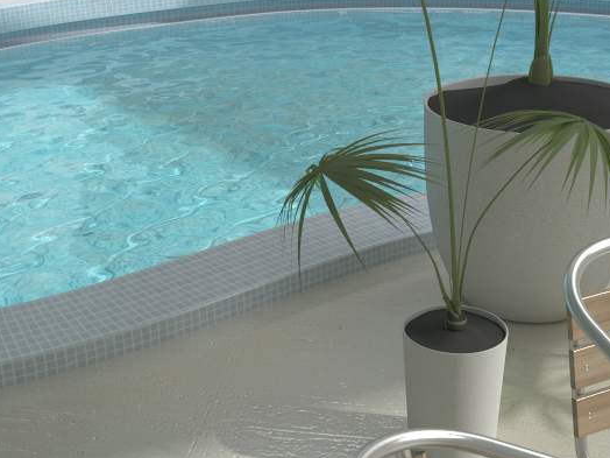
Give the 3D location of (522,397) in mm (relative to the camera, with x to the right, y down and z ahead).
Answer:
(576, 448, 2821)

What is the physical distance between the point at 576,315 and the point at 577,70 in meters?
5.50

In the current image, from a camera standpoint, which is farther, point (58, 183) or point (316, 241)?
point (58, 183)

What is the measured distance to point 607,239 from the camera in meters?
1.95

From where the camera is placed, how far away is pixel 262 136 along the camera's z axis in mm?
5827

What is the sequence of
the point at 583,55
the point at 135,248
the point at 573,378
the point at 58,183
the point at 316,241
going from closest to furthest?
1. the point at 573,378
2. the point at 316,241
3. the point at 135,248
4. the point at 58,183
5. the point at 583,55

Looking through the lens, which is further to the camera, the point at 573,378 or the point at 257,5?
the point at 257,5

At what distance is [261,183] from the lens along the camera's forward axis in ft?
16.8

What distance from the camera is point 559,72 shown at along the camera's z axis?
694cm

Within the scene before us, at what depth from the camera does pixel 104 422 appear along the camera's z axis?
2.73m

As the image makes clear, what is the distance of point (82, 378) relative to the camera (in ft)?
9.65

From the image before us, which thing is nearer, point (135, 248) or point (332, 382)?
point (332, 382)

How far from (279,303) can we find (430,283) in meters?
0.51

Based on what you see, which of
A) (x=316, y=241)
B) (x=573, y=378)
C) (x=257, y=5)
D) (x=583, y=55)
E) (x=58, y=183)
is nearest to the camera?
(x=573, y=378)

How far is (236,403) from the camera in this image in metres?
2.81

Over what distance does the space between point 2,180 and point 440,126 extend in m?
2.99

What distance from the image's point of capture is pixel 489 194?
2.95 metres

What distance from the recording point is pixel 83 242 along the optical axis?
4.49m

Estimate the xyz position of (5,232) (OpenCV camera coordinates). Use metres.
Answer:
(-1.36, 0.02, 4.62)

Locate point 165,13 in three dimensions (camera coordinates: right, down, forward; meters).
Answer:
(-1.22, -1.89, 8.91)

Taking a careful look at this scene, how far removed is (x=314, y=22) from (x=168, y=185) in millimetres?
3979

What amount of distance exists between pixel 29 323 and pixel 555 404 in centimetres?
153

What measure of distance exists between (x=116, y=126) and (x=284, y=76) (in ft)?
4.77
